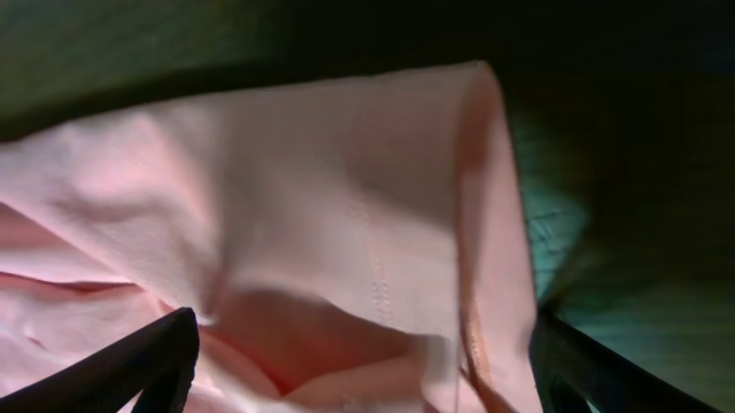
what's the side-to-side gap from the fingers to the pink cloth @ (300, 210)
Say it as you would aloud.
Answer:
left fifteen millimetres
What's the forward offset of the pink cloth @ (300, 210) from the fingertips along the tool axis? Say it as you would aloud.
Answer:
eight millimetres
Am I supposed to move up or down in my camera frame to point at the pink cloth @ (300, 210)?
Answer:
up
